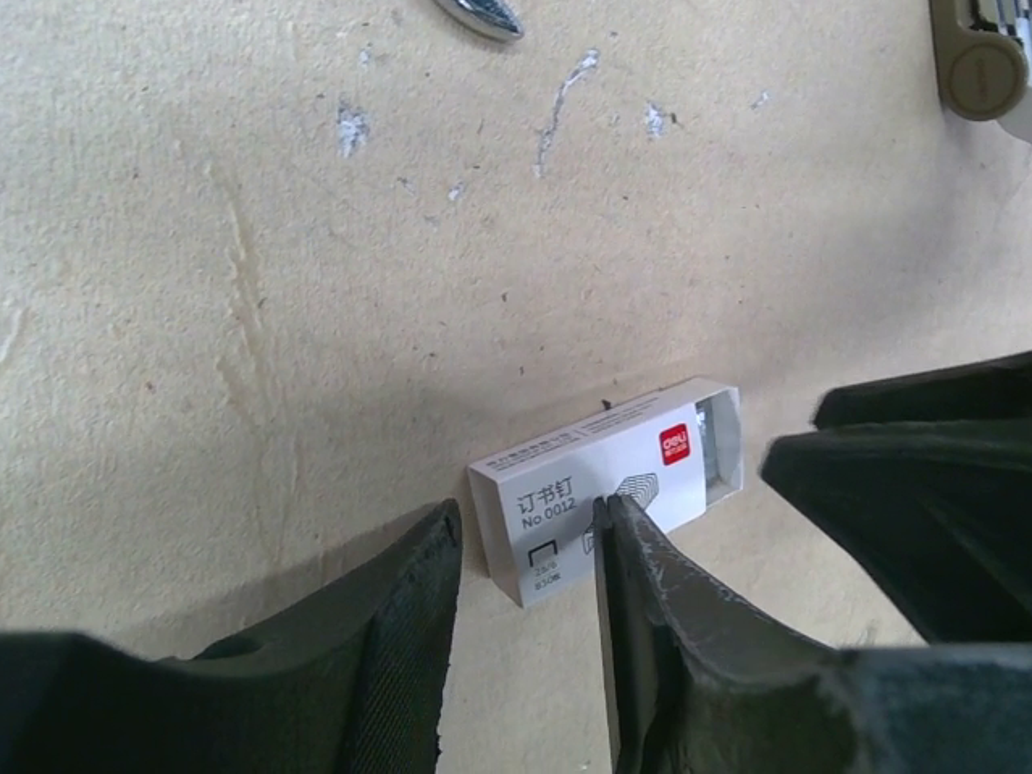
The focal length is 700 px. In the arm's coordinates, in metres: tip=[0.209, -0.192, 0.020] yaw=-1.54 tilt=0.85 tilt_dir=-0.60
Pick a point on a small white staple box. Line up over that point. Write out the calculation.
Small white staple box: at (653, 450)
Where the gripper would land: (539, 510)
Offset right in the picture ≈ 0.027 m
Offset up in the picture ≈ 0.010 m
Picture right, in the arm's axes = (cos(yaw), sin(yaw)) = (cos(-1.54), sin(-1.54)) = (0.031, -1.000)
Picture up, in the arm's axes = (-sin(yaw), cos(yaw)) = (1.000, 0.031)
Move = offset right · picture right + offset up · picture up = 0.027 · (0.031, -1.000) + 0.010 · (1.000, 0.031) = (0.011, -0.027) m
New position = tip + move = (0.209, -0.192) + (0.011, -0.027) = (0.220, -0.219) m
Length of the move = √(0.011² + (-0.027)²) = 0.029 m
Already lined up (within 0.02 m)? 0.029 ≥ 0.02, so no
